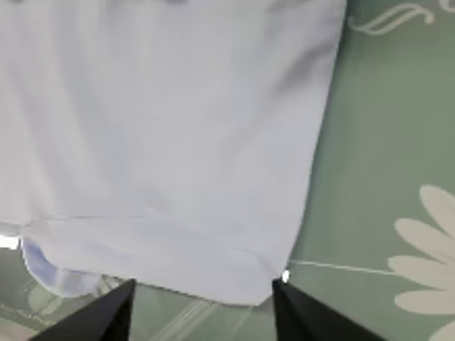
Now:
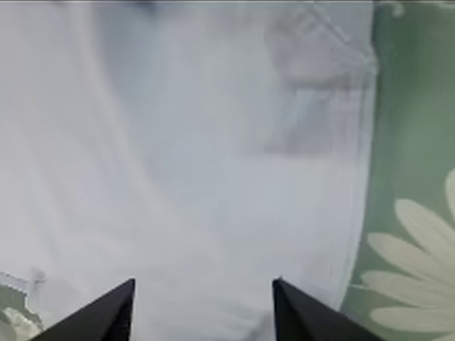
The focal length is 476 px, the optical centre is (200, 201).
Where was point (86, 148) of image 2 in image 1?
[146, 146]
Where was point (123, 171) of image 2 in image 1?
[178, 167]
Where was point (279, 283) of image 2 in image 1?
on the gripper
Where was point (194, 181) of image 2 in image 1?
[242, 175]
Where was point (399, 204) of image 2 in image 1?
[426, 191]
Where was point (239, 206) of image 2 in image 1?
[282, 198]
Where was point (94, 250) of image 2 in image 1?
[140, 245]
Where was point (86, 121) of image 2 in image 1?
[150, 121]
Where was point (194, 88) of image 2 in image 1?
[251, 90]
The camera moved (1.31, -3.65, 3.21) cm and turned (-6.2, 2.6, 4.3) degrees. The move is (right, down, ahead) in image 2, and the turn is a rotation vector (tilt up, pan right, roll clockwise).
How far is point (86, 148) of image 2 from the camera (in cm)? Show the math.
Match in image 1: (146, 146)
Lens distortion: small
With the camera's turn undone = (146, 146) rotated by (6.2, -2.6, -4.3) degrees = (117, 98)
Shift in y = 98 - 148 = -50 px
Pixels from centre = 98 - 201 = -103 px
Depth = (focal length * move down - pixels from centre * move ahead) / shift = (476 * (-3.65) - (-103) * 3.21) / (-50) = (-1737.4 - (-330.63)) / (-50) = -1406.77 / (-50) = 28.1 cm
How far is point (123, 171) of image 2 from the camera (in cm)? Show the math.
Match in image 1: (178, 167)
Lens distortion: small
With the camera's turn undone = (178, 167) rotated by (6.2, -2.6, -4.3) degrees = (151, 117)
Shift in y = 117 - 171 = -54 px
Pixels from centre = 117 - 201 = -84 px
Depth = (focal length * move down - pixels from centre * move ahead) / shift = (476 * (-3.65) - (-84) * 3.21) / (-54) = (-1737.4 - (-269.64)) / (-54) = -1467.76 / (-54) = 27.2 cm
